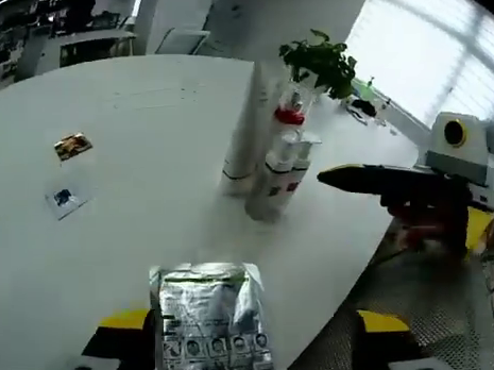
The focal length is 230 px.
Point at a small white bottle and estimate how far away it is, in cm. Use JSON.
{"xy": [263, 206], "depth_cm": 28.7}
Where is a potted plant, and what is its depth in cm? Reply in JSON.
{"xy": [320, 66], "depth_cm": 76.4}
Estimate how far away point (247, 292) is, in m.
0.228
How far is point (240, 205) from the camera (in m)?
0.312
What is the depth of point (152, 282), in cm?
20.2
